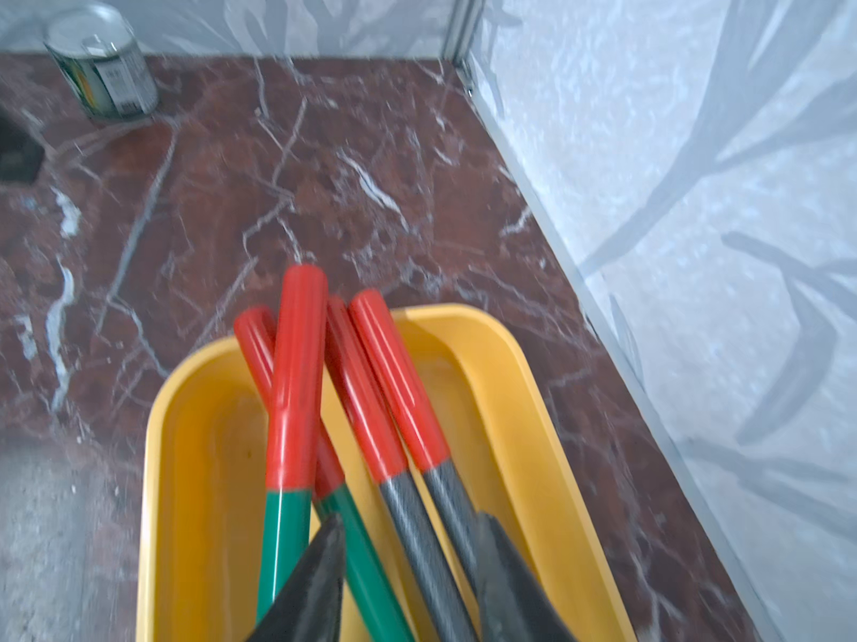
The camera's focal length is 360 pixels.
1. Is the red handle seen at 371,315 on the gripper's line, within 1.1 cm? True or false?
False
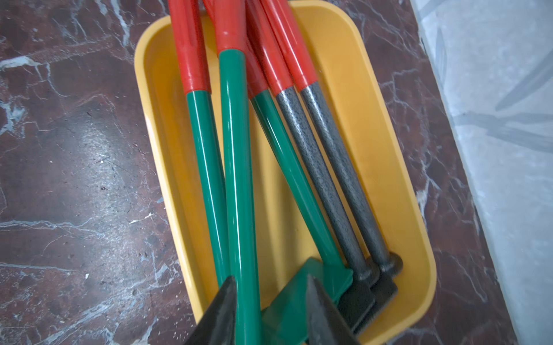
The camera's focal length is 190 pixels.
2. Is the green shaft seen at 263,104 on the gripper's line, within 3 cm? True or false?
False
